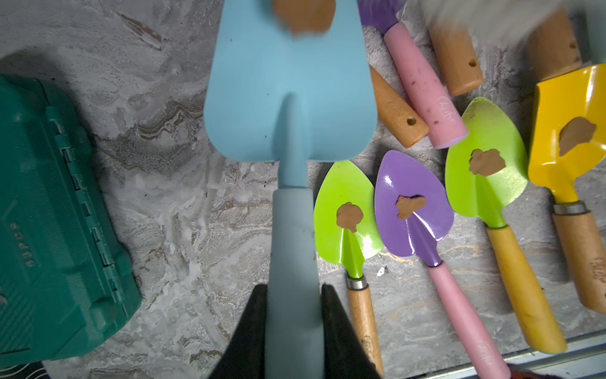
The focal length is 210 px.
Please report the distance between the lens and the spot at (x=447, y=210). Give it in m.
roughly 0.200 meters
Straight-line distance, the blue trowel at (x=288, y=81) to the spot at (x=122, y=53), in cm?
roughly 21.4 centimeters
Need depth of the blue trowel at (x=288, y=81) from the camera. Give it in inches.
roughly 3.7 inches
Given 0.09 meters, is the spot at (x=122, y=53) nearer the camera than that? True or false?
false
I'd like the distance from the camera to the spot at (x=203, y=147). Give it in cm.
roughly 21.3 centimeters
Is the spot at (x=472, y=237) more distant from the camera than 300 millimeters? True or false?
false
